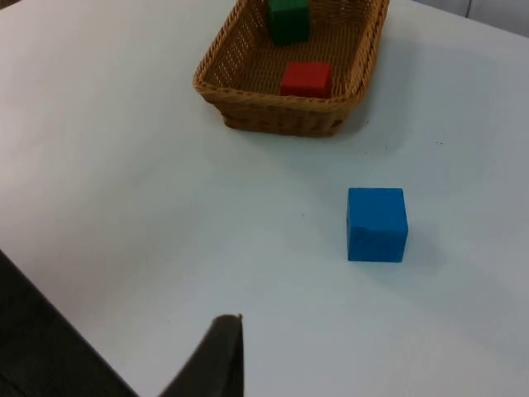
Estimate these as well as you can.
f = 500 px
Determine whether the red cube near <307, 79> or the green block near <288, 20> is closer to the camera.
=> The red cube
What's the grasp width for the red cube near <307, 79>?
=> 5cm
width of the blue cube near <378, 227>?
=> 5cm
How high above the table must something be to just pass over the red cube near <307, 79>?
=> 7cm
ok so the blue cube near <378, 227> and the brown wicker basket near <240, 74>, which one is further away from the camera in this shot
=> The brown wicker basket
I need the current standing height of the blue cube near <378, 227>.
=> 5cm
